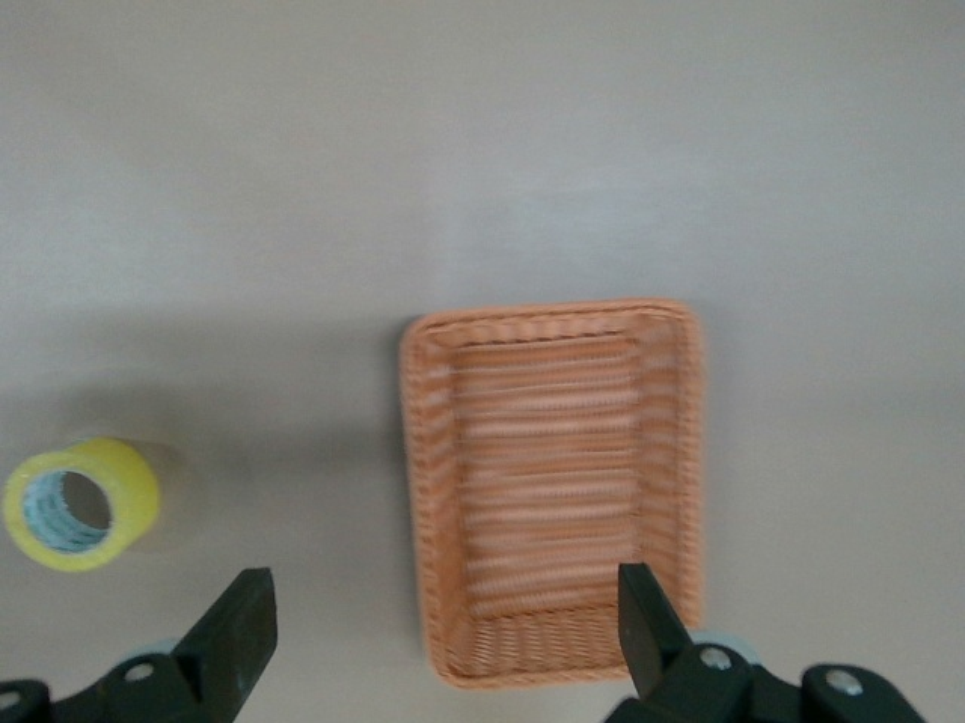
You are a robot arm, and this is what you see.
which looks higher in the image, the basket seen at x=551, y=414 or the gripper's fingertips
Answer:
the basket seen at x=551, y=414
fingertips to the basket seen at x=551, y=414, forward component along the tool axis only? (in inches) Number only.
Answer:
14.9
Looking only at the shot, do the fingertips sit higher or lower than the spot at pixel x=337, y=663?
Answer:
higher
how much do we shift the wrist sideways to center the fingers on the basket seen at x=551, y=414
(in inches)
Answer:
right by 2.9
